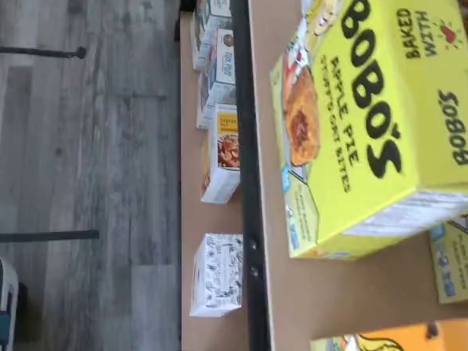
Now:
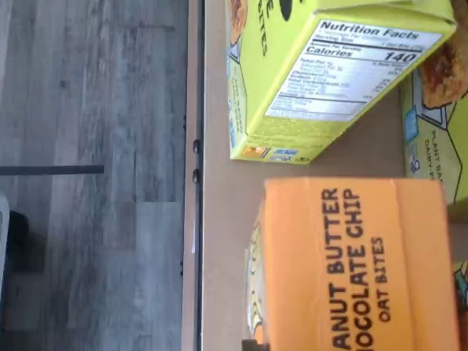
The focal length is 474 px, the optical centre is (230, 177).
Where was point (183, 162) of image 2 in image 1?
[178, 224]
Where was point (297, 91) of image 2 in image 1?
[376, 221]
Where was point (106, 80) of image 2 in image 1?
[101, 147]
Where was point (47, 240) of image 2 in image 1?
[43, 308]
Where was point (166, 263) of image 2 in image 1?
[163, 327]
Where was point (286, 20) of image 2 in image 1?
[378, 177]
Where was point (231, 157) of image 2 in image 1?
[291, 256]
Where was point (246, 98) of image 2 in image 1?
[318, 216]
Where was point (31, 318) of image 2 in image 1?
out of view
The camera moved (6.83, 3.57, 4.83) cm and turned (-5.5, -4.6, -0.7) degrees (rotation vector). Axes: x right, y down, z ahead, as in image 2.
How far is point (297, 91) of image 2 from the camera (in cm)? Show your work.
Match in image 1: (376, 221)
Lens distortion: small
With the camera's turn undone = (376, 221) rotated by (5.5, 4.6, 0.7) degrees = (418, 178)
Disparity in x = 418 - 297 = 121 px
Pixels from centre = 418 - 230 = 188 px
Depth = (focal length × move right - pixels from centre × move ahead) / disparity = (474 × 6.83 - 188 × 4.83) / 121 = (3237.42 - 908.04) / 121 = 2329.38 / 121 = 19.3 cm
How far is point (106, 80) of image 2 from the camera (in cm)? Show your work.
Match in image 1: (101, 147)
Lens distortion: small
With the camera's turn undone = (101, 147) rotated by (5.5, 4.6, 0.7) degrees = (141, 101)
Disparity in x = 141 - 106 = 35 px
Pixels from centre = 141 - 230 = -89 px
Depth = (focal length × move right - pixels from centre × move ahead) / disparity = (474 × 6.83 - (-89) × 4.83) / 35 = (3237.42 - (-429.87)) / 35 = 3667.29 / 35 = 104.8 cm
